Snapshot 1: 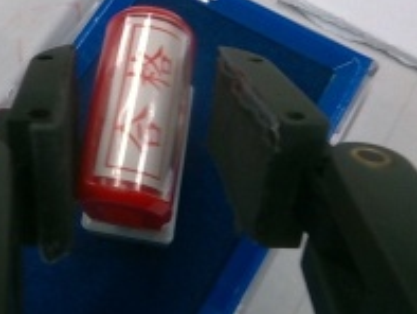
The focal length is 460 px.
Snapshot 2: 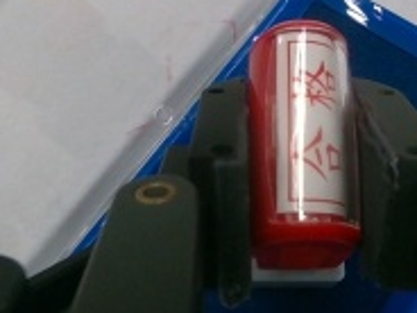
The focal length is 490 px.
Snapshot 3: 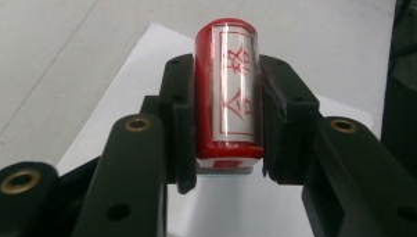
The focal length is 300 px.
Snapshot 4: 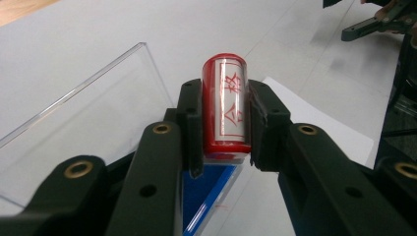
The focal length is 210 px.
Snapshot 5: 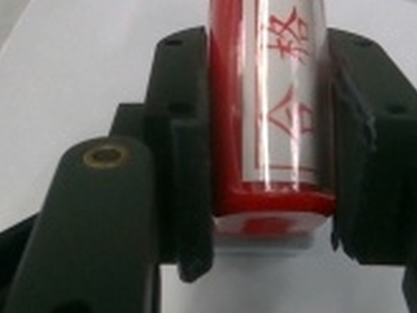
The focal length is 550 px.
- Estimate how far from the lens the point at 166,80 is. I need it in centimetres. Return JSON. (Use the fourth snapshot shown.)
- {"value_cm": 26.9}
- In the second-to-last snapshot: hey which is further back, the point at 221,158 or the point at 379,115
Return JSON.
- {"value": "point at 379,115"}
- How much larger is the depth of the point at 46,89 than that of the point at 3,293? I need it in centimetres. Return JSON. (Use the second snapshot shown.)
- {"value_cm": 10.9}
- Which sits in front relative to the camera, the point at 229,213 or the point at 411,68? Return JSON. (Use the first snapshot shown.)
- {"value": "point at 229,213"}
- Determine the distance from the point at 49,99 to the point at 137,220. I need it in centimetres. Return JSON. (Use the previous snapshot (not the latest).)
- {"value_cm": 25.7}
